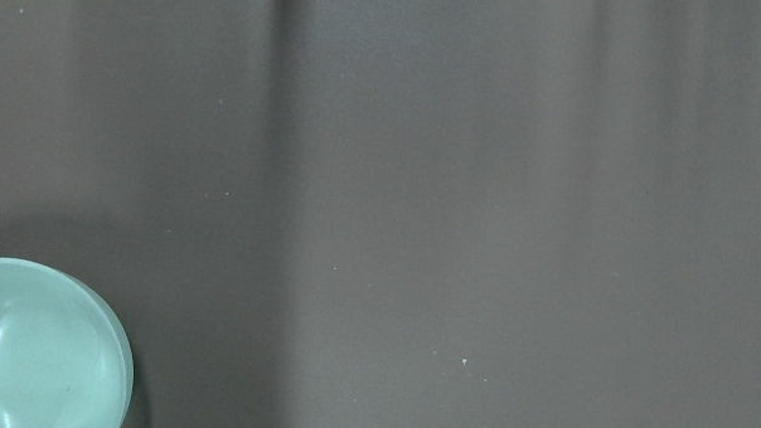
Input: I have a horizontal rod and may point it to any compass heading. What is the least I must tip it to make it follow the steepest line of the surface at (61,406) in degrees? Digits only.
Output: 7
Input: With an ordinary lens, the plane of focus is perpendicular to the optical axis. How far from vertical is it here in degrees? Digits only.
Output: 86
